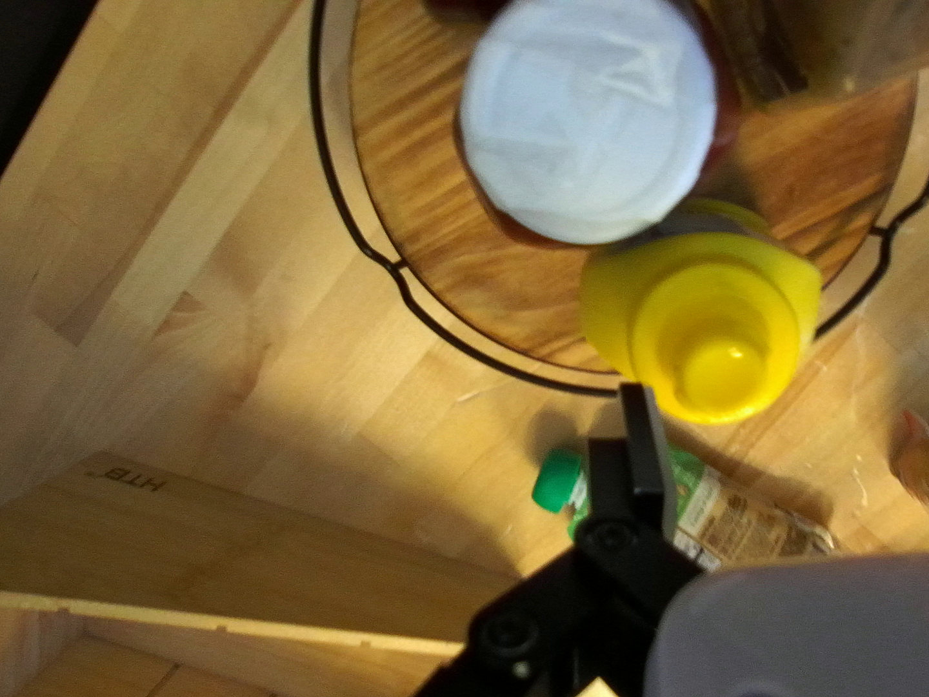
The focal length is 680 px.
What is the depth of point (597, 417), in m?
0.345
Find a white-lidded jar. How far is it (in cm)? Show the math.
Pixel: (591, 119)
Endpoints: (460, 122), (715, 122)
Span in pixels = 715 - 460 = 255 px
True span ~ 5.4 cm
Distance from the camera = focal length * true span / span in pixels = 680 * 5.4 / 255 = 14.4 cm
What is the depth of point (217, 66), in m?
0.310
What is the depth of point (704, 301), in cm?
15.9
